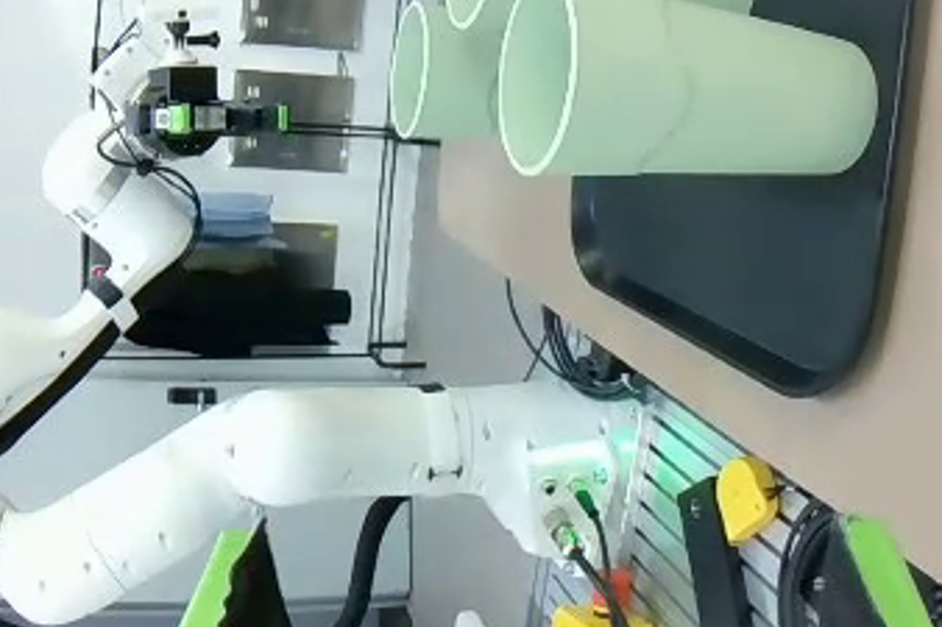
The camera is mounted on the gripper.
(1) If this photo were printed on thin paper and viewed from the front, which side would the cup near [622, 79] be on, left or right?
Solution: right
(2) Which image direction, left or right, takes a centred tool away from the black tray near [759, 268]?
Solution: left
